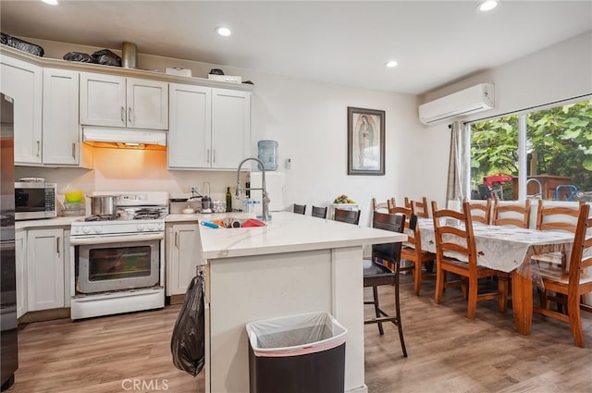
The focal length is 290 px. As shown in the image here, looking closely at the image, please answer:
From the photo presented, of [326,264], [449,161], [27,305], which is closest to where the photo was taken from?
[326,264]

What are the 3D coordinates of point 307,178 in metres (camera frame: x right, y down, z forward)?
(0.16, -0.25, 4.07)

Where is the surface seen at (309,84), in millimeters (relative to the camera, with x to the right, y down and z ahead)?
(189, -1577, 4062)

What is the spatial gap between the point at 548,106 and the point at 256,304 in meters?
3.88

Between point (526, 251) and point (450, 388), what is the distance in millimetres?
1197

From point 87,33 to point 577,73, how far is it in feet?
16.3

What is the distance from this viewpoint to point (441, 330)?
234cm

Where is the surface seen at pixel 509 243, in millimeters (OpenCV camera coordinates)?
(1678, 371, 2270)

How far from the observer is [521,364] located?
187cm

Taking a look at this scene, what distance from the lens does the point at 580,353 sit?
78.0 inches

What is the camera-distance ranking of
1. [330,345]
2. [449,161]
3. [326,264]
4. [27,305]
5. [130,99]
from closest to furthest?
[330,345]
[326,264]
[27,305]
[130,99]
[449,161]

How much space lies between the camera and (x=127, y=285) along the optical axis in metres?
2.65

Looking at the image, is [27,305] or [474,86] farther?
[474,86]

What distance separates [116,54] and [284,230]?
3023 millimetres

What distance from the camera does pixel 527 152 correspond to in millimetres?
3506

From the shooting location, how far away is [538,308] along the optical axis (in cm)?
237

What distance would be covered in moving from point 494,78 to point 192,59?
3.79m

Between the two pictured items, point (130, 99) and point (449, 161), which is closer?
point (130, 99)

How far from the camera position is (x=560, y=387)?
1648mm

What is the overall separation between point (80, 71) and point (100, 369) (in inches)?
105

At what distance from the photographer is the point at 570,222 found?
114 inches

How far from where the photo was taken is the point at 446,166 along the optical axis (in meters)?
4.39

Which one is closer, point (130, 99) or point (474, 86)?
point (130, 99)
